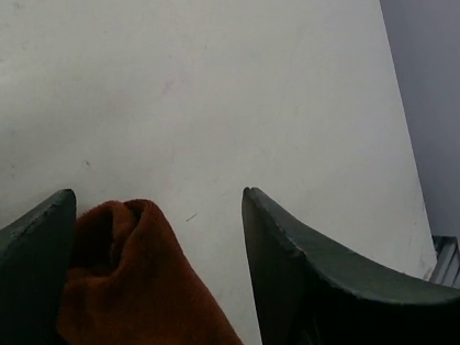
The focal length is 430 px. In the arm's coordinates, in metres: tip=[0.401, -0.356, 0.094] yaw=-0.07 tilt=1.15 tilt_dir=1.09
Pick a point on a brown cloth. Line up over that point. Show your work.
Brown cloth: pixel (141, 320)
Spot straight below the gripper: (52, 191)
Offset right in the image: about 0.019 m
Offset up in the image: about -0.052 m
Image right, in the arm's axes = (cos(yaw), sin(yaw)) = (cos(-0.07), sin(-0.07)) = (0.998, -0.070)
Image up, in the arm's axes = (-sin(yaw), cos(yaw)) = (0.070, 0.998)
Move = offset right * image right + offset up * image up = 0.019 * (0.998, -0.070) + (-0.052) * (0.070, 0.998) = (0.015, -0.053) m
Target = tip + move = (0.401, -0.356) + (0.015, -0.053) = (0.416, -0.409) m
Distance to move = sqrt(0.015^2 + (-0.053)^2) = 0.055 m
Lined up before moving (within 0.02 m)? 0.055 >= 0.02, so no
